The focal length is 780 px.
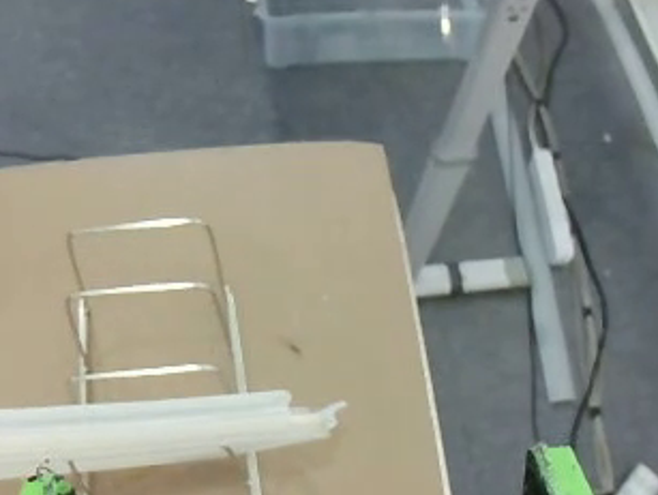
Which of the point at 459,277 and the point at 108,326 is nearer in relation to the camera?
the point at 108,326

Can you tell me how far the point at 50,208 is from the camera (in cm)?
47.2

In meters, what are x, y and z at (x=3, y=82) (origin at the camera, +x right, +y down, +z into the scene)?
(-0.716, -0.375, 1.603)

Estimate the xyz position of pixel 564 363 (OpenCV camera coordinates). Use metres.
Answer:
(0.441, 0.212, 1.402)

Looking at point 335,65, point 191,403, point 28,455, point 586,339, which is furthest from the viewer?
point 335,65

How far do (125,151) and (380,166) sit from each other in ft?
3.722

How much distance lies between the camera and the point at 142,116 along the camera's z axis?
5.195 feet

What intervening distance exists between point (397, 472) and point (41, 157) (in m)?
1.305

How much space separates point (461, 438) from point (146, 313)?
3.287ft

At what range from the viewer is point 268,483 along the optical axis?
401mm

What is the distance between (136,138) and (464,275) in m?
0.711

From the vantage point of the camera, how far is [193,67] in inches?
65.38

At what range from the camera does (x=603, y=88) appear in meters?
1.759

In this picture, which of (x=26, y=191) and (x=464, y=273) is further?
(x=464, y=273)

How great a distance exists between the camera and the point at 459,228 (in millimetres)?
1547

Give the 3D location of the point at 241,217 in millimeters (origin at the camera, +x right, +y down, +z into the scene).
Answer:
(-54, -19, 479)

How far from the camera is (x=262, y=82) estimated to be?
1654 millimetres

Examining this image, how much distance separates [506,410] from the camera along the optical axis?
1.366m

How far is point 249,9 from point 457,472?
112.6 centimetres

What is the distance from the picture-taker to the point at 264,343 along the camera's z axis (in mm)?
439

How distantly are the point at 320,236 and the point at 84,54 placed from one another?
4.479ft

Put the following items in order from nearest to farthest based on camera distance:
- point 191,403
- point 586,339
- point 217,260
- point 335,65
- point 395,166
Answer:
point 191,403
point 217,260
point 586,339
point 395,166
point 335,65

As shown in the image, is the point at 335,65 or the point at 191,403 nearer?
the point at 191,403
